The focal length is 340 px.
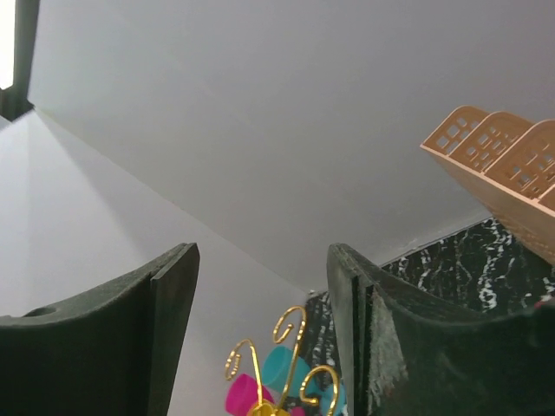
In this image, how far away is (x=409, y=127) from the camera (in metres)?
0.642

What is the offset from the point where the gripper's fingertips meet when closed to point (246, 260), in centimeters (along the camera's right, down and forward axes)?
(-8.8, 13.4, 90.1)

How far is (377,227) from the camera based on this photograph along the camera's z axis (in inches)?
32.69

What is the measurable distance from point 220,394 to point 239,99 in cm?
69.9

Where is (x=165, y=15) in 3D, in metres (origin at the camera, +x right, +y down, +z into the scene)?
(-0.213, -0.370, 0.637)

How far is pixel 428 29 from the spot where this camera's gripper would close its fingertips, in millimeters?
542

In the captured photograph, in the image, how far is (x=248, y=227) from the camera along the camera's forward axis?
0.982 meters

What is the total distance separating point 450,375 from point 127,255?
0.903 m

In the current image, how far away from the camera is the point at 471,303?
589mm

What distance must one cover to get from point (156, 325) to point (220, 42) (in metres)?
0.652

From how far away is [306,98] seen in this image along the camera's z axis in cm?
66.7

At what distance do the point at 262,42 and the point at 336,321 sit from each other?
60.3cm

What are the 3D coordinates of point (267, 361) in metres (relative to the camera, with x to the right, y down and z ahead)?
(-0.022, 0.314, 0.709)

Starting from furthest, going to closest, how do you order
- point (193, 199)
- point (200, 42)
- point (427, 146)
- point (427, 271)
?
1. point (193, 199)
2. point (427, 271)
3. point (200, 42)
4. point (427, 146)

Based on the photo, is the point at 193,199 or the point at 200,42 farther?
the point at 193,199

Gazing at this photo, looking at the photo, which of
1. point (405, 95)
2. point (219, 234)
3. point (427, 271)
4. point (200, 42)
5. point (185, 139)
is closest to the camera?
point (405, 95)

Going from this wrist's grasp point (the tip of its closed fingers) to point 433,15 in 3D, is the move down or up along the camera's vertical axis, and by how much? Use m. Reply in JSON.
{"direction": "up", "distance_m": 0.315}

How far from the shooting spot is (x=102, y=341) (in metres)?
0.068

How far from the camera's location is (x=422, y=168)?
68.9cm

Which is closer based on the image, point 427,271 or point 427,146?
point 427,146

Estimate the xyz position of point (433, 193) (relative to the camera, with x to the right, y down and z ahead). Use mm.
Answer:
(328, -37, 718)

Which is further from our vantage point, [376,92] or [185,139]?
[185,139]

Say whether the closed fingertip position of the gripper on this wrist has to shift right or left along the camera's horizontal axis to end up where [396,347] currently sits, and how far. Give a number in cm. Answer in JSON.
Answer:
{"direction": "right", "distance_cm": 3.3}

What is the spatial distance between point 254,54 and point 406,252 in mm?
562

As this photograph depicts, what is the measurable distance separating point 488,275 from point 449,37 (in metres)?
0.404

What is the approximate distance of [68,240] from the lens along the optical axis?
797 millimetres

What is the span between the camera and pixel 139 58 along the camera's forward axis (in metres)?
0.715
